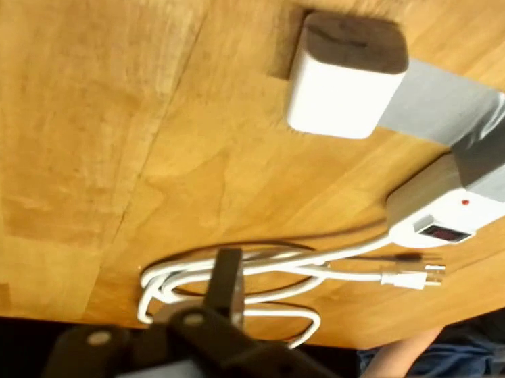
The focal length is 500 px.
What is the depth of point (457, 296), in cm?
53.8
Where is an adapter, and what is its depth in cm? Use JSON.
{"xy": [345, 94], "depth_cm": 19.7}
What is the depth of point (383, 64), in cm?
18.8
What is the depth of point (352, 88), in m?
0.194
